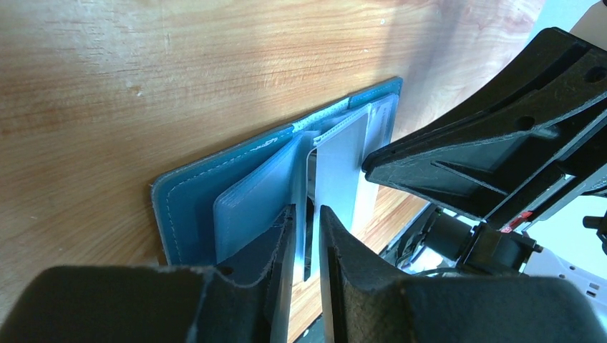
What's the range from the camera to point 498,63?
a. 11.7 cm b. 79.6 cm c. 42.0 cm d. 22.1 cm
c.
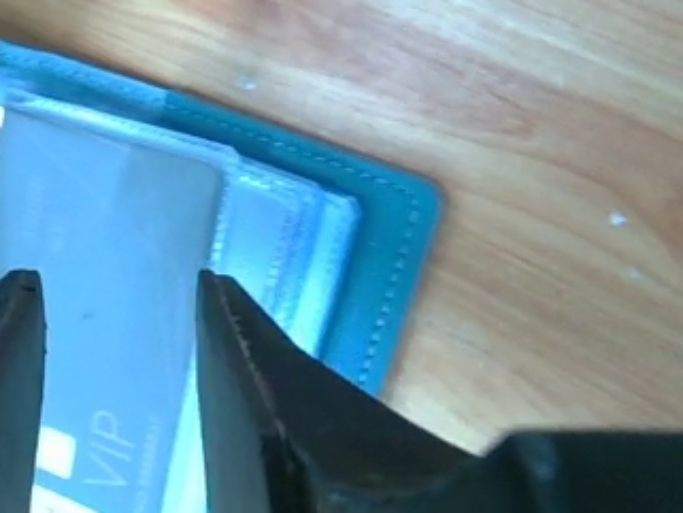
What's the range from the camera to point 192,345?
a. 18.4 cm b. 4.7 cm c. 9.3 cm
a.
